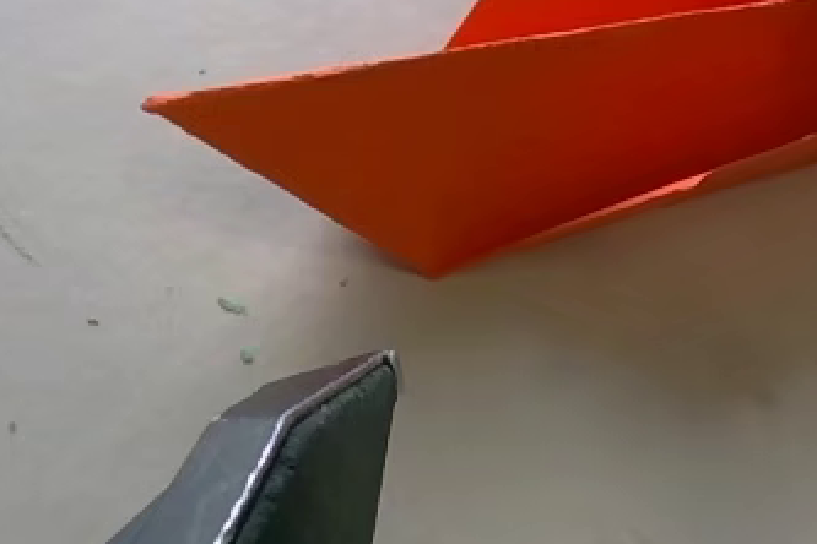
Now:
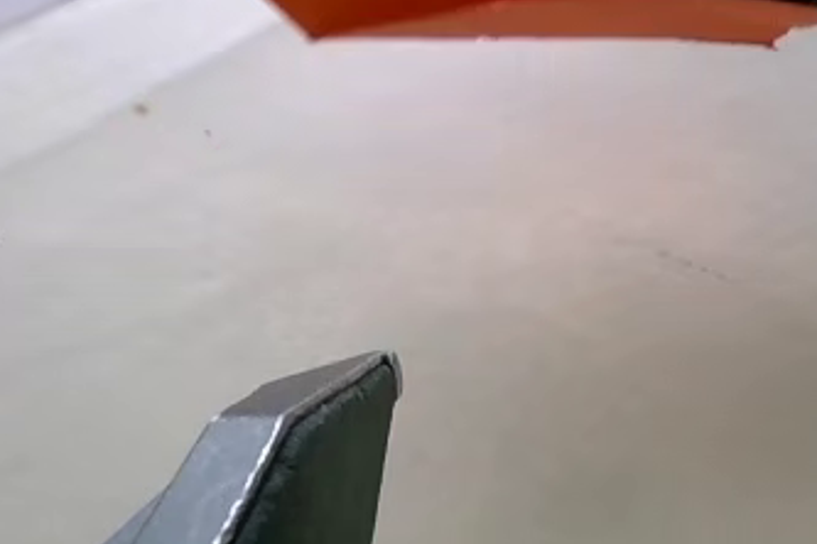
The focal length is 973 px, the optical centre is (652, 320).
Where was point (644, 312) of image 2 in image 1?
hidden
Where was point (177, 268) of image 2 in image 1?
out of view
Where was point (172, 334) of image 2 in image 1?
out of view
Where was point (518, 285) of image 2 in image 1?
out of view
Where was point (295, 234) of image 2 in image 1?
out of view
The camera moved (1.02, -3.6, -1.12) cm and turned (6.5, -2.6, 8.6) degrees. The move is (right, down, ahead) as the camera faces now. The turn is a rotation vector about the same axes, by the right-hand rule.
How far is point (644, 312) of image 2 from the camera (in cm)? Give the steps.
In image 1: hidden, so can't triangulate
Estimated depth ≈ 23.7 cm
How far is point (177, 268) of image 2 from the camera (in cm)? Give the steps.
In image 1: out of view, so can't triangulate
Estimated depth ≈ 22.7 cm
